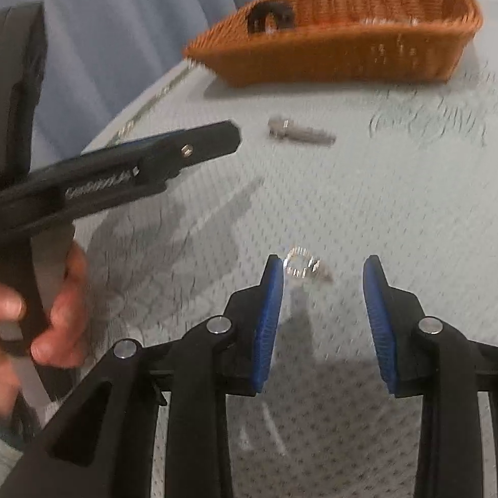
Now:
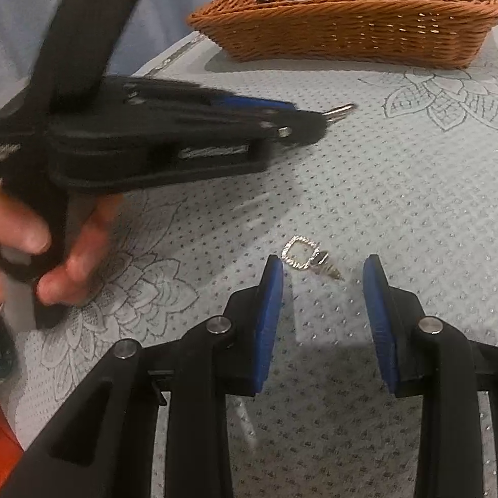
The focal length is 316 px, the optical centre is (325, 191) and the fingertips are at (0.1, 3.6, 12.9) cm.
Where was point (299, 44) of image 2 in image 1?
[289, 69]
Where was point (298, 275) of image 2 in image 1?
[296, 283]
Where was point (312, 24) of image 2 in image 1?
[299, 51]
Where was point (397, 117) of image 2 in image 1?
[381, 134]
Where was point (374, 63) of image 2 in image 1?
[359, 83]
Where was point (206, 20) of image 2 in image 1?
[202, 52]
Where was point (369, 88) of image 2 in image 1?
[355, 108]
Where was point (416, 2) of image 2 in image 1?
[395, 24]
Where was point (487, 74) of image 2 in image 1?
[465, 86]
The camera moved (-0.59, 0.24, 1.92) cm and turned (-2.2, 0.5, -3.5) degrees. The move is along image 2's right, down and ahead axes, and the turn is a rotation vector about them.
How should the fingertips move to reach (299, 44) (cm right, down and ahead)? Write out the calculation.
Match in image 1: (289, 69)
Lens distortion: too large to triangulate
Estimated depth ≈ 24.8 cm
Right of the camera ≈ -2.2 cm
Down from the camera ≈ -12.6 cm
From the fingertips = (right, down, depth) - fingertips = (-2.2, -12.6, 24.8) - (0.1, 3.6, 12.9) = (-2.3, -16.2, 11.9) cm
Between the fingers? no
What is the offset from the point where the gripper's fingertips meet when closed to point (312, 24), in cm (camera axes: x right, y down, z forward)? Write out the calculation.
Match in image 1: (299, 51)
Lens distortion: too large to triangulate
Estimated depth ≈ 22.0 cm
Right of the camera ≈ -1.0 cm
Down from the camera ≈ -12.9 cm
From the fingertips = (right, down, depth) - fingertips = (-1.0, -12.9, 22.0) - (0.1, 3.6, 12.9) = (-1.1, -16.5, 9.1) cm
Between the fingers? no
